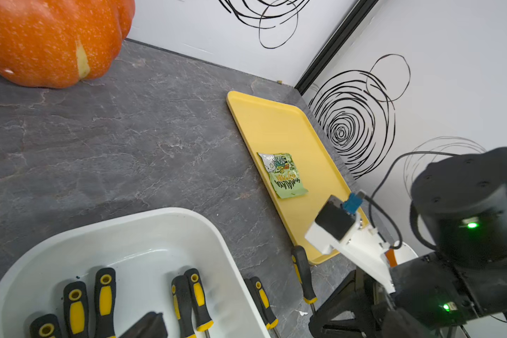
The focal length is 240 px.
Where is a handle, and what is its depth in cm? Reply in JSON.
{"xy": [75, 298], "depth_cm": 19.7}
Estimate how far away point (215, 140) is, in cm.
42.4
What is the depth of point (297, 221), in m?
0.44
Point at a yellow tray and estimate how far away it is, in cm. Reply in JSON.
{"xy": [275, 127], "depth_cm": 56.3}
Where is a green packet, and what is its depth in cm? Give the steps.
Pixel: (284, 177)
Edges: (273, 154), (293, 196)
Size in the image = √((293 - 273)² + (196 - 154)²) = 47 px
Real size ≈ 9.1 cm
Distance = focal length · real size / size in the image = 240 · 9.1 / 47 = 46.5 cm
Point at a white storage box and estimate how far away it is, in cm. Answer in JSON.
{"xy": [153, 243], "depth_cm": 25.5}
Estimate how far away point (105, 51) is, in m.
0.28
